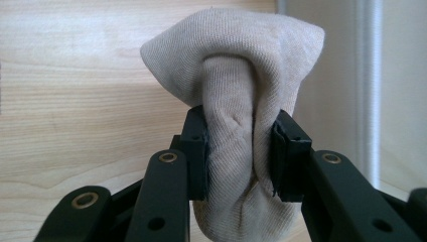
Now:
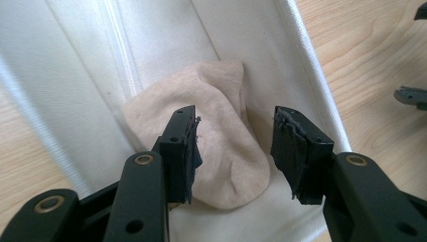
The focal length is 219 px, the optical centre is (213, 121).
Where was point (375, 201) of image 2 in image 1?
on the gripper
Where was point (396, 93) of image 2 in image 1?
out of view
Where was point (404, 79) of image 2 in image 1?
out of view
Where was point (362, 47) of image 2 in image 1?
out of view
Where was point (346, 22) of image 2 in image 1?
out of view
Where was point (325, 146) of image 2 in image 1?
on the gripper
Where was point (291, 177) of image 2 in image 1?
on the gripper
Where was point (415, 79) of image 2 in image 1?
out of view
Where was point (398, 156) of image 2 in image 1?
out of view
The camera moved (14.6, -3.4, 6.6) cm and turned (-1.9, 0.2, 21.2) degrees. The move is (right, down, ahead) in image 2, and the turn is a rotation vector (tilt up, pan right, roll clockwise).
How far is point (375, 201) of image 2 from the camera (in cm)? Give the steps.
Match in image 1: it moves with the camera, so can't triangulate
Estimated depth ~ 5.4 cm
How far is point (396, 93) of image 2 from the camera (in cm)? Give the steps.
Match in image 1: out of view, so can't triangulate
Estimated depth ~ 19.9 cm
